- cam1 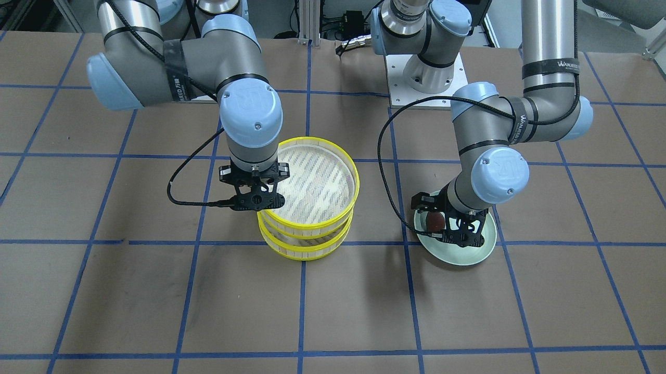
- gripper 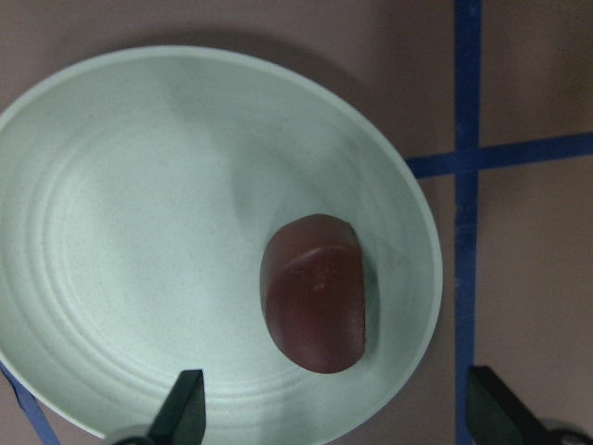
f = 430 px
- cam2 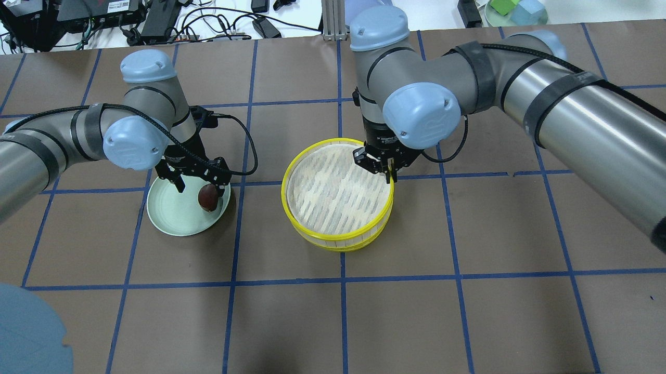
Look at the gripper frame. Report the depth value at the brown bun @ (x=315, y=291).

15.9cm

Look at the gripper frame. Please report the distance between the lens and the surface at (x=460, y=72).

16.6cm

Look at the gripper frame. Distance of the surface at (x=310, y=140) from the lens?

17.1cm

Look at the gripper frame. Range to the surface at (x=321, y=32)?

16.0cm

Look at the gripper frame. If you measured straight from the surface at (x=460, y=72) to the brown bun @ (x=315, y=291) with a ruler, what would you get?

10.1cm

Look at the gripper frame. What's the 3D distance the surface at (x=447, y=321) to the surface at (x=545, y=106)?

10.8cm

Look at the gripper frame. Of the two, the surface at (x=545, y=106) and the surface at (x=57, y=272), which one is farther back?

the surface at (x=57, y=272)

